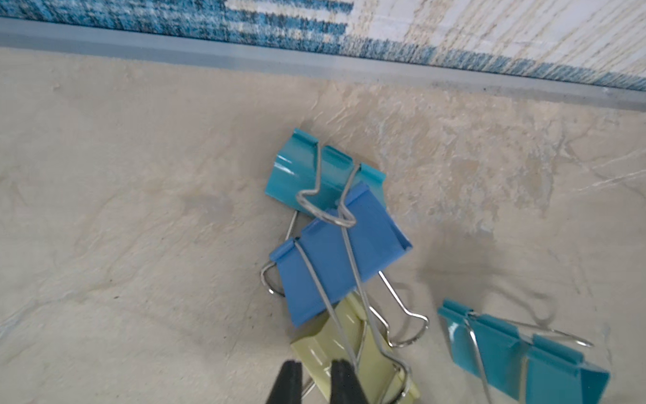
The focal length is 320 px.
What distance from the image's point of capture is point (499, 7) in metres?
0.182

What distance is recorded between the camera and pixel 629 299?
18.4 centimetres

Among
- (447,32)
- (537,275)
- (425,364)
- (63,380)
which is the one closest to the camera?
(63,380)

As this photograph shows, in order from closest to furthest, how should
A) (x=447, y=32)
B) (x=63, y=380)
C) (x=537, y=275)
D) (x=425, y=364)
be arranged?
1. (x=63, y=380)
2. (x=425, y=364)
3. (x=537, y=275)
4. (x=447, y=32)

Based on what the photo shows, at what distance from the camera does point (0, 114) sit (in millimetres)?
142

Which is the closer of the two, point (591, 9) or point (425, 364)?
point (425, 364)

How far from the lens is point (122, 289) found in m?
0.136

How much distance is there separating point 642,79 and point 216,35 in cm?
30.4

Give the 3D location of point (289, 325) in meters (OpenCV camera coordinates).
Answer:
(-0.015, 0.052, 0.146)

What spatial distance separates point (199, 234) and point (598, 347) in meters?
0.214

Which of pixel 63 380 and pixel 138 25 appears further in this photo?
pixel 138 25

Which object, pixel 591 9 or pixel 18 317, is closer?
pixel 18 317

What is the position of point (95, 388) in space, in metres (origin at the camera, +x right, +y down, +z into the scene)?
(-0.090, 0.069, 0.126)

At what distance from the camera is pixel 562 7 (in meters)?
0.184

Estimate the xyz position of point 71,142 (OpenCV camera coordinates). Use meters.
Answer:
(-0.116, -0.026, 0.146)

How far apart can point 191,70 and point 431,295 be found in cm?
16.3

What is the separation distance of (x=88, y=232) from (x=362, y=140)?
135 millimetres

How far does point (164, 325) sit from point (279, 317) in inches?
1.93

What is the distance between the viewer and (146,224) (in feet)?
0.472

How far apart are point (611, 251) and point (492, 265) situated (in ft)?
0.263

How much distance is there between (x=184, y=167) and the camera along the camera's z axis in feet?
0.503

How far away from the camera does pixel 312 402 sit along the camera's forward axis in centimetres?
14.1

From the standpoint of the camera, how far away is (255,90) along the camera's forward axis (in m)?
0.169
